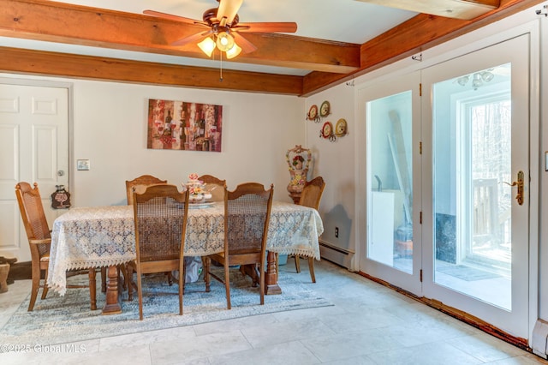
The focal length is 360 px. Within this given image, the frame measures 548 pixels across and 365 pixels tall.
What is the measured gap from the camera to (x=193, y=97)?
475 cm

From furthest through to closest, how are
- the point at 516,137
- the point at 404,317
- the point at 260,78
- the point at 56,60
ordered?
1. the point at 260,78
2. the point at 56,60
3. the point at 404,317
4. the point at 516,137

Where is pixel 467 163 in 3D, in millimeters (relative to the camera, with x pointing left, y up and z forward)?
(-1483, 148, 2744)

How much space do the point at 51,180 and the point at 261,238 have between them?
9.33 feet

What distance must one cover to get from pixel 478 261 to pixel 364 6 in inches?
86.0

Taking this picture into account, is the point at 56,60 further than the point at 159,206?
Yes

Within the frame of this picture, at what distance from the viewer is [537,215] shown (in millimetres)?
2207

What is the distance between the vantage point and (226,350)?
227cm

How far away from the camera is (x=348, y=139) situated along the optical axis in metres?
4.21

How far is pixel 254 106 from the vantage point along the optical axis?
509cm

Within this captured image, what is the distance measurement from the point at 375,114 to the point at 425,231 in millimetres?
1360

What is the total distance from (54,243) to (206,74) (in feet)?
9.50

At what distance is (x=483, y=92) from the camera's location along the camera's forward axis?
260 cm

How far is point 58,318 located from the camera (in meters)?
2.75

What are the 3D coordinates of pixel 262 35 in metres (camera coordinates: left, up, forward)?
(0.11, 1.42, 3.46)

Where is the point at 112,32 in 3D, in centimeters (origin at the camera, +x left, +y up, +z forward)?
(134, 124, 297)

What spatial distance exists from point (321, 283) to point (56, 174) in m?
3.33

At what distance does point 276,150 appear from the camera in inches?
205

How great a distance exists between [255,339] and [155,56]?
3318 mm

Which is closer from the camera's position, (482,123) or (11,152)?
(482,123)

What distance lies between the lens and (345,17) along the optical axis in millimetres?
3127

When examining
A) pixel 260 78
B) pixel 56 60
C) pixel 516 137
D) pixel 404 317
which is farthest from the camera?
pixel 260 78

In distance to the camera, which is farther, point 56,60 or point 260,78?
point 260,78
